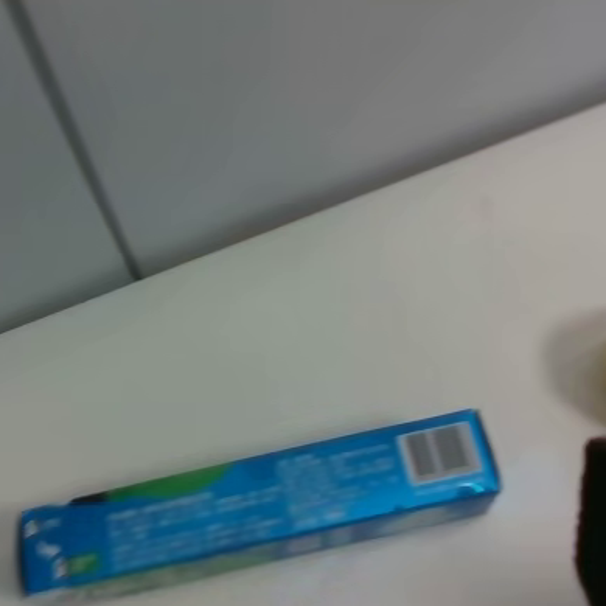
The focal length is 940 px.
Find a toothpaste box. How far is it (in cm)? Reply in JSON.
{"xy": [257, 499], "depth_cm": 45.3}
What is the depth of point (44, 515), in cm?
46.8
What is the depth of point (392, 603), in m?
0.47
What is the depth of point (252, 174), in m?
0.53
